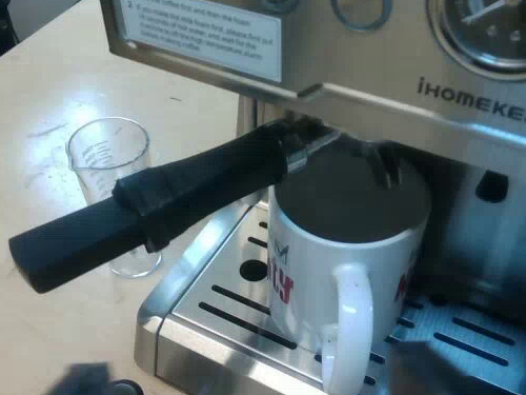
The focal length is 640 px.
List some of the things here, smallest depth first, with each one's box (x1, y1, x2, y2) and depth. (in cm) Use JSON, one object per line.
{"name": "black portafilter", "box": [9, 118, 339, 293], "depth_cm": 25.0}
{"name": "clear measuring glass", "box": [66, 117, 161, 278], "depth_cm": 43.0}

